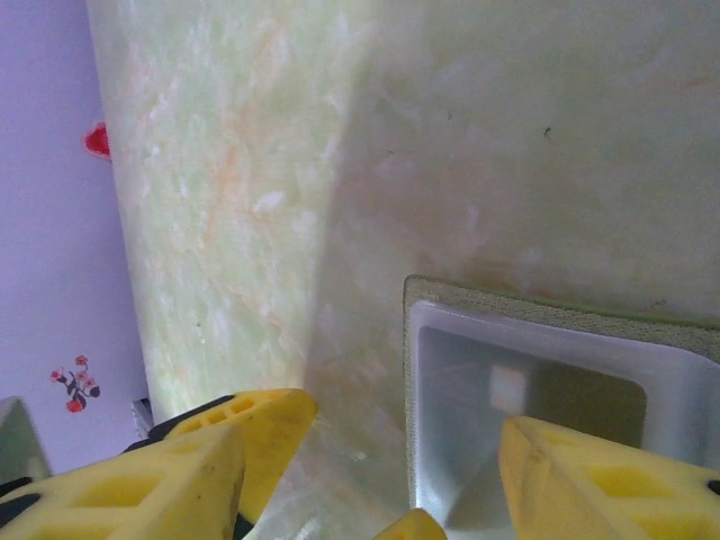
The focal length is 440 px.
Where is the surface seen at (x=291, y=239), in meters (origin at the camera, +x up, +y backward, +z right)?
(0.014, -0.192, -0.031)

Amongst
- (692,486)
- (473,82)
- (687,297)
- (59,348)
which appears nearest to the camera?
(692,486)

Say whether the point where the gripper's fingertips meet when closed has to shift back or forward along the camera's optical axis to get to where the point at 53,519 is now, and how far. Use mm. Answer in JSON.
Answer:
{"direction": "back", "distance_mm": 34}

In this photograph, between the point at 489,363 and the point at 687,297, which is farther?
the point at 489,363

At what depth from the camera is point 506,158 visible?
0.108 m

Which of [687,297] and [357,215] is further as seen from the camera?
[357,215]

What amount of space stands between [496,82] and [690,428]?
0.279 ft

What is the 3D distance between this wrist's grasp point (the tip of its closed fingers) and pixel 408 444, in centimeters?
6.3

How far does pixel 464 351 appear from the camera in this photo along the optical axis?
119mm

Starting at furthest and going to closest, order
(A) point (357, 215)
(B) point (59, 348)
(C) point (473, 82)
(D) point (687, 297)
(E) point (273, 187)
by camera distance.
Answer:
1. (B) point (59, 348)
2. (E) point (273, 187)
3. (A) point (357, 215)
4. (C) point (473, 82)
5. (D) point (687, 297)

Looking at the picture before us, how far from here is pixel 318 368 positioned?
7.65 inches

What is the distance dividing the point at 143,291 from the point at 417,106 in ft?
1.212

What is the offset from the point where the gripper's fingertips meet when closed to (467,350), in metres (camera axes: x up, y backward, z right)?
(0.015, -0.025, 0.026)

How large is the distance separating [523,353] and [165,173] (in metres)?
0.279

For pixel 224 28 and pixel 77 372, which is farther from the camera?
pixel 77 372

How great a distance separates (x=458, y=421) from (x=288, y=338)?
0.350 feet

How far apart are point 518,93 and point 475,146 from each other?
1.7cm

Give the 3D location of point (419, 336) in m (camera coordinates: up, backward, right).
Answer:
(-0.020, -0.131, 0.017)

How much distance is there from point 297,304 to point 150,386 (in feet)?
1.156

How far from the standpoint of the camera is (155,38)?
0.890 ft

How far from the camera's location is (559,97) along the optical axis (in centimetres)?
9.6

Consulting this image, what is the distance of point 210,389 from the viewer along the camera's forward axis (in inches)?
12.36

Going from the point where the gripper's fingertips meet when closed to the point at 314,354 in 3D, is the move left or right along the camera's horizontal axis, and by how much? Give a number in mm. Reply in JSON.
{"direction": "left", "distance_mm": 23}

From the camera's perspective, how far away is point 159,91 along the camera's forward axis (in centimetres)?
28.5

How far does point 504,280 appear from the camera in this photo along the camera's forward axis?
0.378ft

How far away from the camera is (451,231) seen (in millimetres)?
125

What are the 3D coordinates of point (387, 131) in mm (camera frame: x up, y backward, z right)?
(44, -137, 8)
